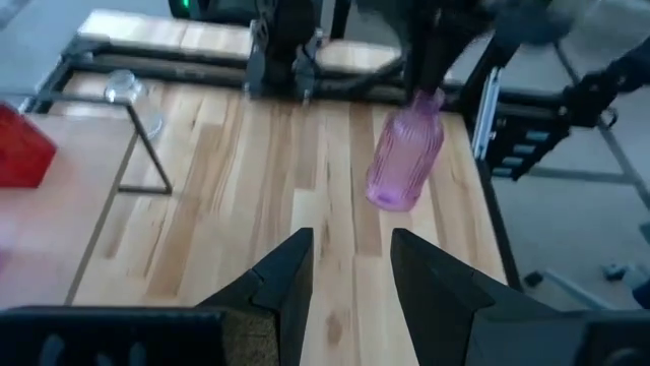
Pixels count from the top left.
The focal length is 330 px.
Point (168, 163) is 0.00 m above the work surface.
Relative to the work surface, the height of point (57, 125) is 0.15 m.
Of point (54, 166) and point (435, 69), point (54, 166) is lower.
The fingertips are 0.34 m off the work surface.
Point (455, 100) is 0.03 m above the work surface.
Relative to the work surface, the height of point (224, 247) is 0.00 m.
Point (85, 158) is 0.15 m above the work surface.
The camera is 0.44 m above the work surface.
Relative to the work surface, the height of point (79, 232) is 0.15 m.
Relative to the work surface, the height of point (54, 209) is 0.15 m.
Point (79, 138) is 0.15 m above the work surface.
